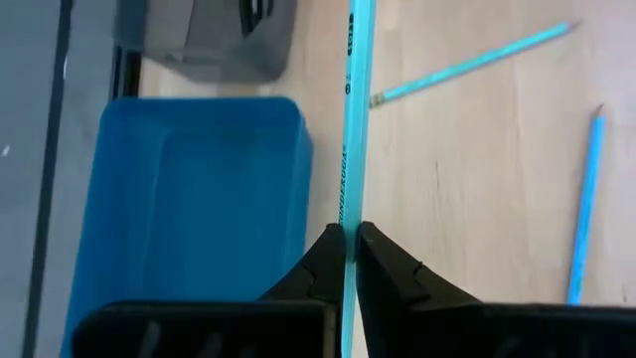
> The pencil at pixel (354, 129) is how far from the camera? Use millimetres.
Roughly 96 millimetres from the viewpoint.
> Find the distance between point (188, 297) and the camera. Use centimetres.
Roughly 30.8 centimetres from the viewpoint.
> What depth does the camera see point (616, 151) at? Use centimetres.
Close to 24.5 centimetres.
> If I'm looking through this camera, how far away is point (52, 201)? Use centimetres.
Its depth is about 141.4 centimetres.
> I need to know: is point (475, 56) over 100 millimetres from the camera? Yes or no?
Yes
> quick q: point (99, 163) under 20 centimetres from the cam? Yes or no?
No
